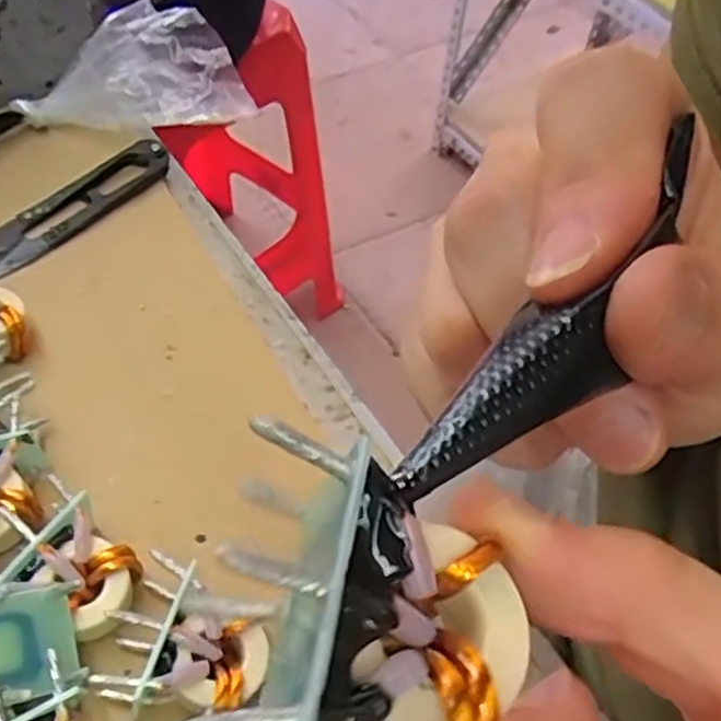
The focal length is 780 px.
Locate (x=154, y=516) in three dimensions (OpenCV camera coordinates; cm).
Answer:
(-6.6, 5.0, 24.3)

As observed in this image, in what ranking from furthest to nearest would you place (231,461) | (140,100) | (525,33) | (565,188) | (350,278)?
(525,33) > (350,278) > (140,100) > (231,461) > (565,188)

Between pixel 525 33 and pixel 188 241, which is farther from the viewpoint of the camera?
pixel 525 33

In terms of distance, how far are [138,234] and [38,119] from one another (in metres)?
0.09

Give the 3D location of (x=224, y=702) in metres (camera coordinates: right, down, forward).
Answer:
(-0.035, 0.089, 0.194)

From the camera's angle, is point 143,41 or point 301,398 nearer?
point 301,398

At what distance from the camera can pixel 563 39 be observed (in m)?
1.87

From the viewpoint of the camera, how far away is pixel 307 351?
0.30 meters

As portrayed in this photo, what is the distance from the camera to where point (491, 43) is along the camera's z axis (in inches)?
56.48

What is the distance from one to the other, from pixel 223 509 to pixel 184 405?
0.05m

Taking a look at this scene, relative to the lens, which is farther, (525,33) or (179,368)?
(525,33)

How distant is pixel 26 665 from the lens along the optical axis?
0.19 meters

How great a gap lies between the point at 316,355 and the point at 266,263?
0.82m

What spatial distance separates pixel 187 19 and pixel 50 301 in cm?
14.3

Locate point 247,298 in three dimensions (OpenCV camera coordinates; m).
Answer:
(-0.045, -0.024, 0.312)

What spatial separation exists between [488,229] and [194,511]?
0.497ft

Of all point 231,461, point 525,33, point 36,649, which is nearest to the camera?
point 36,649

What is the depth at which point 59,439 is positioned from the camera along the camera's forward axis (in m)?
0.26

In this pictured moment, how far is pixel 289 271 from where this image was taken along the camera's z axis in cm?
115.4

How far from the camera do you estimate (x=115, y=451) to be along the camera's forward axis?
260mm

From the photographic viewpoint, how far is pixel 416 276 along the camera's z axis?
1379 mm

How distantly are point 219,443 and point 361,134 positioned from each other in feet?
4.51

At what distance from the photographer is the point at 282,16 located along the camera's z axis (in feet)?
3.12
